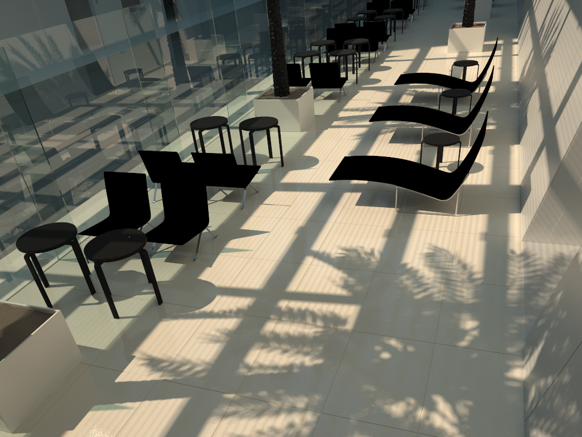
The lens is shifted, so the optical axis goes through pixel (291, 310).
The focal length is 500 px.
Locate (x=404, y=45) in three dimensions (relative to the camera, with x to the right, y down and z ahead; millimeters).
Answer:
(3778, -8819, 16509)

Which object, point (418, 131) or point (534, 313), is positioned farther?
point (418, 131)

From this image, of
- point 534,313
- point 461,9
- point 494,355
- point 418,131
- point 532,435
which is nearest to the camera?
point 532,435

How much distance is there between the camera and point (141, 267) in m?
6.53

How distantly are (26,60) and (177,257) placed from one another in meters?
2.93

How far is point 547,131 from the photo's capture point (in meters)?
6.76

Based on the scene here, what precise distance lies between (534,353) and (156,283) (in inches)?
156

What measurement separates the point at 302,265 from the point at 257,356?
1.69m

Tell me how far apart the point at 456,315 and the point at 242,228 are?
11.1 ft

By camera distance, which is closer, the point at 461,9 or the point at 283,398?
the point at 283,398

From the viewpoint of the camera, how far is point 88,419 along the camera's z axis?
4476 mm

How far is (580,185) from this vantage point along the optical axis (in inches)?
220

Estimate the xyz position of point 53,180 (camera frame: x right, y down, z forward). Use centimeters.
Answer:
(-290, -158, 603)

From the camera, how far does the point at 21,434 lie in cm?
441

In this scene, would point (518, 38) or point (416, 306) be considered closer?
point (416, 306)

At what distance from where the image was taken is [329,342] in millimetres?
5014

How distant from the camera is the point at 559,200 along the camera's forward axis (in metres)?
5.75

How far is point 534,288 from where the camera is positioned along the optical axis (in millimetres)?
5412

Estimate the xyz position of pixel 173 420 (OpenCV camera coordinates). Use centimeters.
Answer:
(-104, 97, 437)

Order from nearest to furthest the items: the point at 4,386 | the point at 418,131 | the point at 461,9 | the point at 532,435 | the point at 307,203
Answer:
the point at 532,435 → the point at 4,386 → the point at 307,203 → the point at 418,131 → the point at 461,9

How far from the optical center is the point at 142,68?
25.7ft

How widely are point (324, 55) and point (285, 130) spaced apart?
656cm

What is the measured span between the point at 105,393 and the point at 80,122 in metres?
4.24
